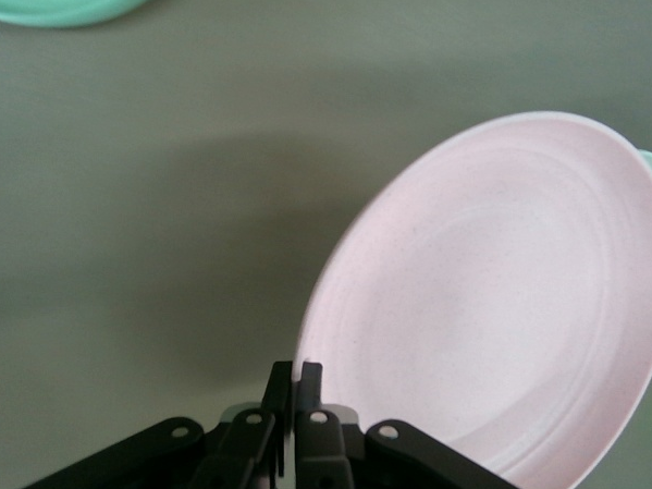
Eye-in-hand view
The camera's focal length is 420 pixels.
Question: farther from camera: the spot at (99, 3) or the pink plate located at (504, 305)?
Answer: the spot at (99, 3)

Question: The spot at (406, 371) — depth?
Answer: 7.3 in

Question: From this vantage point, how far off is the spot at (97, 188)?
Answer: 11.2 in

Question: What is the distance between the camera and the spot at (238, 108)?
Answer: 11.5 in

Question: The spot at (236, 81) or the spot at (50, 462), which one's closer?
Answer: the spot at (236, 81)

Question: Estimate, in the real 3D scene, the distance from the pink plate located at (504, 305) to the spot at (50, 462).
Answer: 15.0 in

